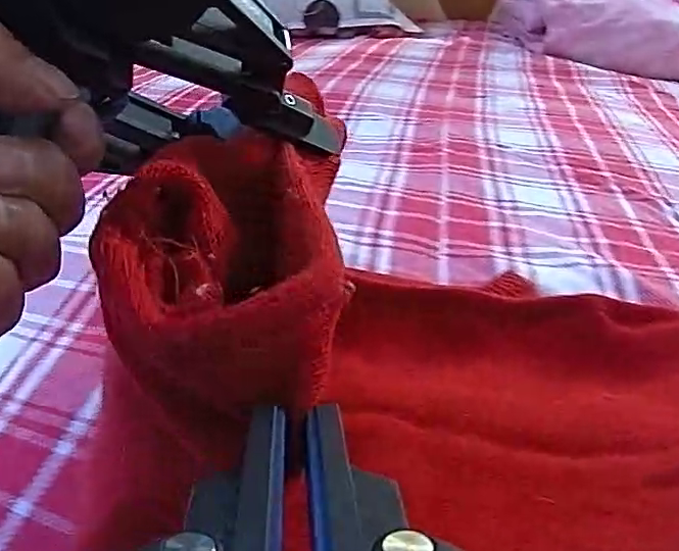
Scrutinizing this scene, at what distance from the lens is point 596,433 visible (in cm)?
24.3

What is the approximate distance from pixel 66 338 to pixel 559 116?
64.3cm

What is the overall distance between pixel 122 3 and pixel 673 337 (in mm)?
296

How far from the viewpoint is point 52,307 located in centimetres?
34.6

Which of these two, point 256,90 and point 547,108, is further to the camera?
point 547,108

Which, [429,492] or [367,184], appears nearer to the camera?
[429,492]

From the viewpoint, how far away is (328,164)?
259 mm

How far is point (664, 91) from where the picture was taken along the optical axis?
89.3 centimetres

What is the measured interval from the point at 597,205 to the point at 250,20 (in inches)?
16.19

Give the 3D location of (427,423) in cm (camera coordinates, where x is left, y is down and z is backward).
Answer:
(-3.6, 6.1, -25.0)

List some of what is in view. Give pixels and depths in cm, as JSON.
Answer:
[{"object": "pink pillow", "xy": [637, 30], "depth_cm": 104.6}, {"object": "red knitted garment", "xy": [568, 426], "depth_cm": 24.6}]

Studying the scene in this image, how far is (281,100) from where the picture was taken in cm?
22.3

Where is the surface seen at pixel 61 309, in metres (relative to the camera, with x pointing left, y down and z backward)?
(0.164, 0.021, -0.346)

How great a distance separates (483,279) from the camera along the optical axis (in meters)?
0.387

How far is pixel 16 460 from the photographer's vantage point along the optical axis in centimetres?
24.0

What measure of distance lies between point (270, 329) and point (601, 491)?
0.523 ft

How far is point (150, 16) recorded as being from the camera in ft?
0.517

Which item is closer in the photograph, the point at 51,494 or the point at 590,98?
the point at 51,494
